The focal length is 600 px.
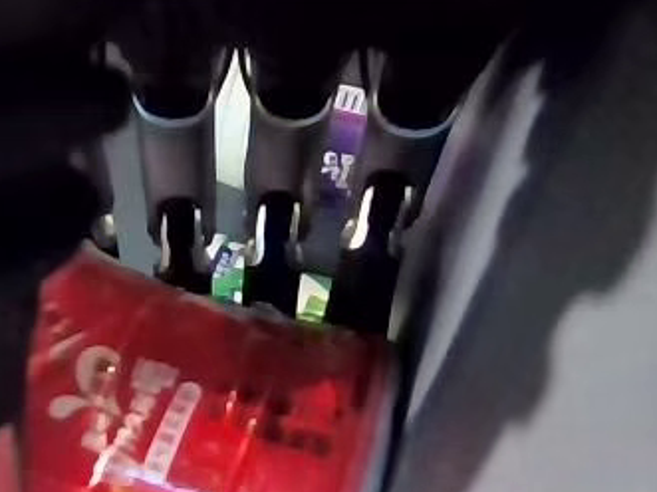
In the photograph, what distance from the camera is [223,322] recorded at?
103 mm

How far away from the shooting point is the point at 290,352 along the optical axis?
0.338 feet

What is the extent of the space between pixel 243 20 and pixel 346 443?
0.064 m

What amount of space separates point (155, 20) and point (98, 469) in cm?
6.8

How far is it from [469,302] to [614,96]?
3.5cm

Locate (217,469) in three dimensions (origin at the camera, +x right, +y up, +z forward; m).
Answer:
(-0.017, -0.035, 0.090)

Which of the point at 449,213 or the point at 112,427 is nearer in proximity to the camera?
the point at 112,427

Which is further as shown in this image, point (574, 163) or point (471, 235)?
point (471, 235)

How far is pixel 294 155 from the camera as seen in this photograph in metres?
0.130

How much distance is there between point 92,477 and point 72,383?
0.050ft

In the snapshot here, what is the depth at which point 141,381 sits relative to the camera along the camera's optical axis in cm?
9.2

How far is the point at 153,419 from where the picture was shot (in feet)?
0.296

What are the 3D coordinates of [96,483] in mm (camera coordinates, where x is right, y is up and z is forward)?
(-36, -37, 86)

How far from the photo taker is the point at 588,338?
0.066m

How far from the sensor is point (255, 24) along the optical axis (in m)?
0.079

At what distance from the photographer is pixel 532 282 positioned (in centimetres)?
8.1

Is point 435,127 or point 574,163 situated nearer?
point 574,163

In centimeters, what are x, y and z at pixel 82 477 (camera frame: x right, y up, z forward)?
(-3.8, -3.6, 8.6)

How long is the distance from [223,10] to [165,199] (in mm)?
64

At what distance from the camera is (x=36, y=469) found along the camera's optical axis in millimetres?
84
